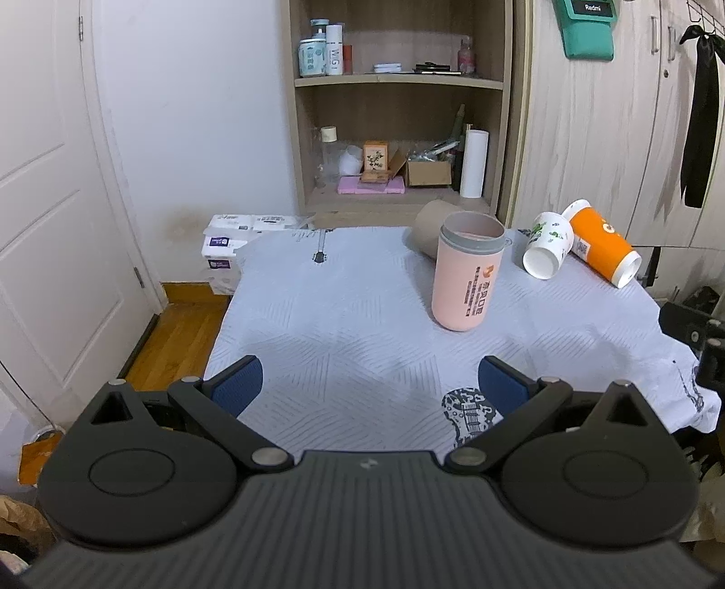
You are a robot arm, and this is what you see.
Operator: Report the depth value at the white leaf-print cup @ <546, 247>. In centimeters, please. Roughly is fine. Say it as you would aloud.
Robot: thirty-nine centimetres
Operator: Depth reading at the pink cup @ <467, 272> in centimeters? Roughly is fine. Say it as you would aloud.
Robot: twenty-nine centimetres
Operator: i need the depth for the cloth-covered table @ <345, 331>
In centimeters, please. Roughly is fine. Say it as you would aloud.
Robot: thirty-five centimetres
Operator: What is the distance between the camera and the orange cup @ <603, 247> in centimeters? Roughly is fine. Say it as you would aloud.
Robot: forty centimetres
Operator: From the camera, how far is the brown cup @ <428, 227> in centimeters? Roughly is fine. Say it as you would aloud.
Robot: forty-two centimetres
